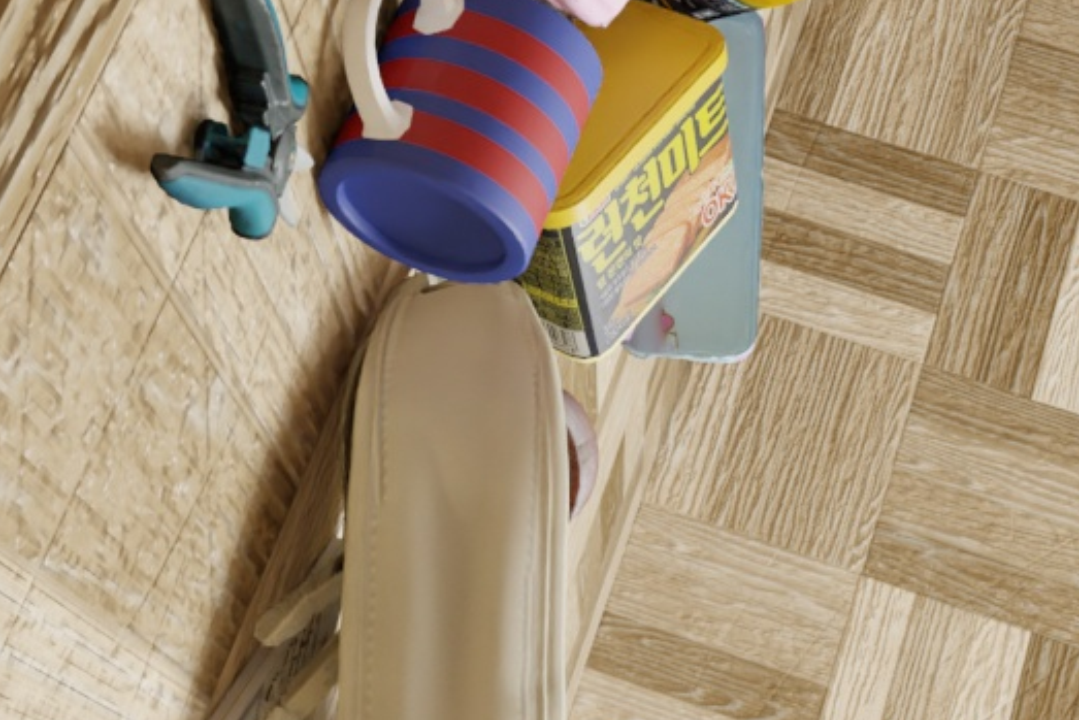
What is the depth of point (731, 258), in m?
0.943
